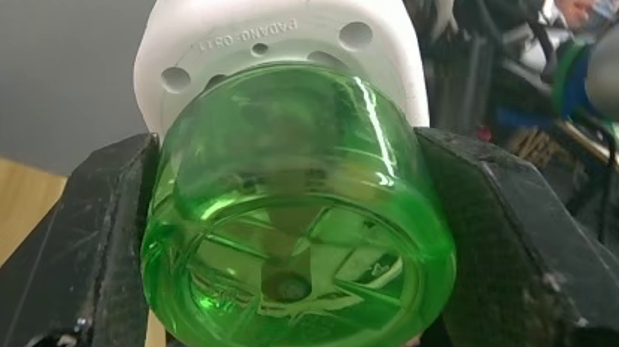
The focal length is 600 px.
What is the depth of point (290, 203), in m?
0.076
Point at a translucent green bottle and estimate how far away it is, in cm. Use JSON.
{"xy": [300, 246], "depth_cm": 8.0}
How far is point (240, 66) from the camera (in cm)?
10.4
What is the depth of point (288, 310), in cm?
8.7
